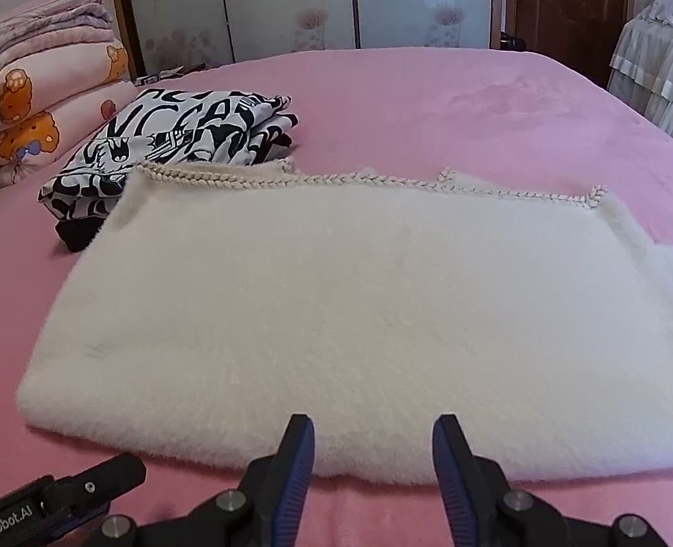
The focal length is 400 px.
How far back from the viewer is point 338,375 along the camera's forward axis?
222 mm

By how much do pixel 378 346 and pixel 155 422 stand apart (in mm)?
157

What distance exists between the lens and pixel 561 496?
6.55 inches

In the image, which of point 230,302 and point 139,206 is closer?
point 230,302

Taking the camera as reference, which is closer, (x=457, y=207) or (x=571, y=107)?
(x=457, y=207)

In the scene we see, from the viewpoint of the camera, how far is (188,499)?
19.5 cm

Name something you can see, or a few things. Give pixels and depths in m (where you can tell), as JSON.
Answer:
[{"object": "braided cream cord", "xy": [371, 180]}, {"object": "pink bedcover", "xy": [651, 502], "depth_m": 0.145}]

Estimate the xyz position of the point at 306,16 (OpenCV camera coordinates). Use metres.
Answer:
(-0.193, -1.401, 1.813)

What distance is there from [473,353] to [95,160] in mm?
531

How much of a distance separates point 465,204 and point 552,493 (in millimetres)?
259

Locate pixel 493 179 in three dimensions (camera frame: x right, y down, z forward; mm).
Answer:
(183, -115, 434)

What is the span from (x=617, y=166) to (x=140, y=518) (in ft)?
2.19

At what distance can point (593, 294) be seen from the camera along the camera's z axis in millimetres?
261

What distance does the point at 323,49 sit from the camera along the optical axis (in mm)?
1929

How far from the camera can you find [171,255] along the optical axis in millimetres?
344

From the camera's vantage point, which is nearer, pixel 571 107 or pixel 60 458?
pixel 60 458

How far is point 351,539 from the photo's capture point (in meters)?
0.17

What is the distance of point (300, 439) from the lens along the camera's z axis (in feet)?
0.33
